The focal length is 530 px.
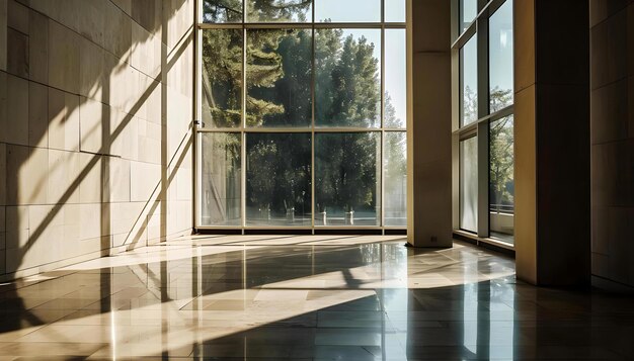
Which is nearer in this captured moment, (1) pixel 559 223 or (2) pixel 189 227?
(1) pixel 559 223

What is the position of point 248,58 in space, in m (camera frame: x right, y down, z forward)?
(-2.25, -4.03, 17.28)

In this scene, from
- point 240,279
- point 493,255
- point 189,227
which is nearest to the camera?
point 240,279

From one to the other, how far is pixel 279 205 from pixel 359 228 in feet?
8.79

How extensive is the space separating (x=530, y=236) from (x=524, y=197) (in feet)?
1.92

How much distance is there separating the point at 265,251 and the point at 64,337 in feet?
23.6

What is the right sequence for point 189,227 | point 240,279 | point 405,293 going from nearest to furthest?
1. point 405,293
2. point 240,279
3. point 189,227

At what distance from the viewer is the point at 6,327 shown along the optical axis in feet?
16.3

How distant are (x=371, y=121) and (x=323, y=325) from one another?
41.3 ft

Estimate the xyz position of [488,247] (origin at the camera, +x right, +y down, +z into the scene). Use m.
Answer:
(3.96, 1.54, 12.11)

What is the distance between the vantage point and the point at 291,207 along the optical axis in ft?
55.8

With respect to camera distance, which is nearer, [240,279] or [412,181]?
[240,279]

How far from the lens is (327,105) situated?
17.1 m

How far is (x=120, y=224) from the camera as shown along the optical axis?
1143cm

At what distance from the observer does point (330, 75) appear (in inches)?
675

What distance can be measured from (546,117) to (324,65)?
10.8 m

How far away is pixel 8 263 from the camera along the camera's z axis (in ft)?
25.2

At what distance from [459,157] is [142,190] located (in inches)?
345

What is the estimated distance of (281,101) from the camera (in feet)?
56.2

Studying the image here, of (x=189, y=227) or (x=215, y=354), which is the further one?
(x=189, y=227)

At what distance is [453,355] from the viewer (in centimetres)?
405

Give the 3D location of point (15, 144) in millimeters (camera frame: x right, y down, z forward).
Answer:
(-4497, -544, 7840)

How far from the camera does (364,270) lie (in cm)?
868
